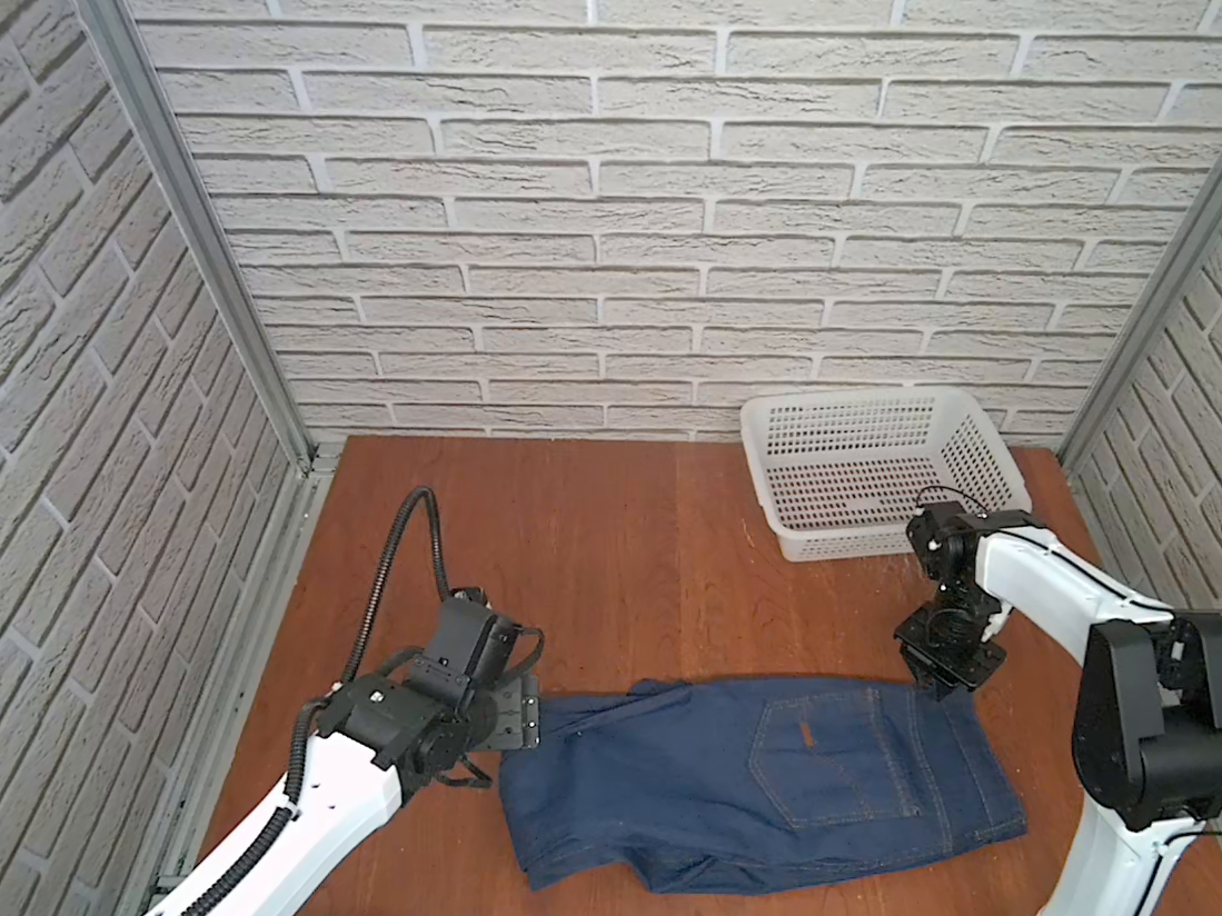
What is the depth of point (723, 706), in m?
0.910
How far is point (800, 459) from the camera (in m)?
1.242
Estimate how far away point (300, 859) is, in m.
0.471
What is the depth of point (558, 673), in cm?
101.9
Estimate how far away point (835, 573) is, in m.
1.101
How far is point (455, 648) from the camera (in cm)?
60.9
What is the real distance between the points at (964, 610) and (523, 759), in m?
0.473
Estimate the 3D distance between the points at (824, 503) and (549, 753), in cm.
56.4
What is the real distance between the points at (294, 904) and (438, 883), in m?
0.392
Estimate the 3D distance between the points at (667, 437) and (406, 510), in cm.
67.7
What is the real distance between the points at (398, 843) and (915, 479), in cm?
86.6
